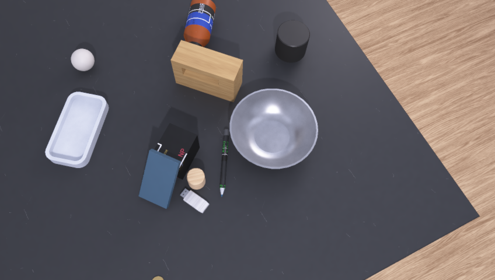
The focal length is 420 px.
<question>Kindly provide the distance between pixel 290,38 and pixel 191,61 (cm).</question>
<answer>19</answer>
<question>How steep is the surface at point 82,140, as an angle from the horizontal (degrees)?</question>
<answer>0</answer>
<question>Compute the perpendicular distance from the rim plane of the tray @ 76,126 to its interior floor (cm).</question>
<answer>1</answer>
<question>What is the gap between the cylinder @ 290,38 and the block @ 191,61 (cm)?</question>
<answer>9</answer>
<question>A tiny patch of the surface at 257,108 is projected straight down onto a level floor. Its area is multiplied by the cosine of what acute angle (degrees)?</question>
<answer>46</answer>
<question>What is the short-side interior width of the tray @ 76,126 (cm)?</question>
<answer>6</answer>
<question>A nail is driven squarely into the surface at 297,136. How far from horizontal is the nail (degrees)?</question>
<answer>53</answer>
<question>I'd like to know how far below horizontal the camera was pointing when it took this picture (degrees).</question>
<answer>67</answer>
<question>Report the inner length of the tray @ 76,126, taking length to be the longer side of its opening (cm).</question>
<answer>12</answer>
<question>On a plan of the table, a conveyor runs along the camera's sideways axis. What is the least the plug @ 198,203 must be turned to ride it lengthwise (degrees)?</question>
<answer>35</answer>
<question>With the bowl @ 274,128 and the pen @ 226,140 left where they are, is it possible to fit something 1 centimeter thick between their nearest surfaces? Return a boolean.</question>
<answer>True</answer>
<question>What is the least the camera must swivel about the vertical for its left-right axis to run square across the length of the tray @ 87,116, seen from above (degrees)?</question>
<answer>7</answer>
